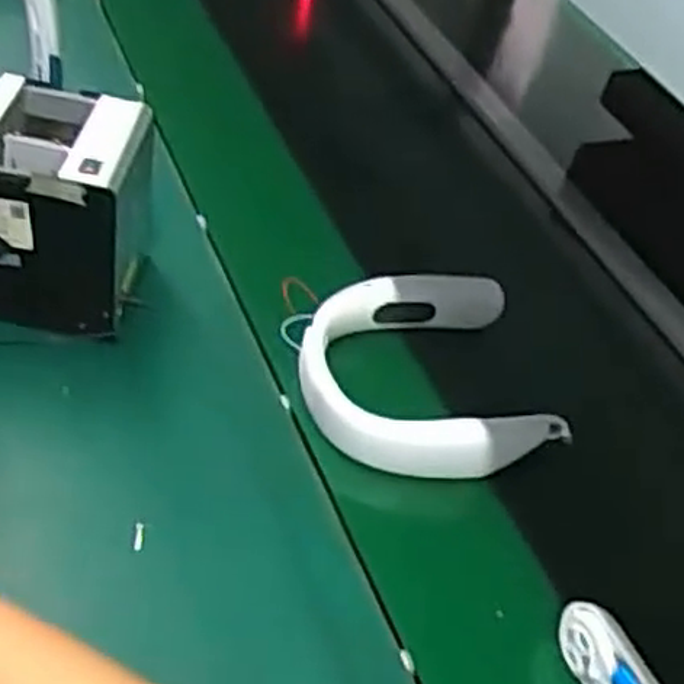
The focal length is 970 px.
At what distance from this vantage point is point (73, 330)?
78.4cm

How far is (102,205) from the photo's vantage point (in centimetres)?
70.8

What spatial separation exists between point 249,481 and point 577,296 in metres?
0.801

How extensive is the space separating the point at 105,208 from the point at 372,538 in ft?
1.070

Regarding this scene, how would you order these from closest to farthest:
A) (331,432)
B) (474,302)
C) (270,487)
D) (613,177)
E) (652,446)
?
(270,487), (331,432), (474,302), (613,177), (652,446)

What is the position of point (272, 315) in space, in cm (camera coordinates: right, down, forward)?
(-8.2, -2.9, 115.4)

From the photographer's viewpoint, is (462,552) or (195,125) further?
(195,125)

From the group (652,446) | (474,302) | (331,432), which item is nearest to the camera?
(331,432)

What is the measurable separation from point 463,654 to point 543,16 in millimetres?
1616

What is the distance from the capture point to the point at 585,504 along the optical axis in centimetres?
133.9

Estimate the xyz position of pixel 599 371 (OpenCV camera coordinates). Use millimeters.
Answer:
(353, 42, 1348)

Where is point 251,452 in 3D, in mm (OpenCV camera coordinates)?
(-67, 83, 717)

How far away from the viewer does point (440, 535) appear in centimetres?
76.6

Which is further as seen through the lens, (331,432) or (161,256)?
(161,256)

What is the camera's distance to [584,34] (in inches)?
77.21

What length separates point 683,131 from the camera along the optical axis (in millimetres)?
1110

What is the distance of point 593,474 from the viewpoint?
134.4 centimetres

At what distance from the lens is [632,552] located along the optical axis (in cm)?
129.5

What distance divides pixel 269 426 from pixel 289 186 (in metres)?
0.516

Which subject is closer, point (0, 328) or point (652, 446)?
point (0, 328)

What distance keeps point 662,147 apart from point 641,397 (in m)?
0.348

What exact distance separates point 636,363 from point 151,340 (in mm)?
762

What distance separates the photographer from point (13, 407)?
743mm
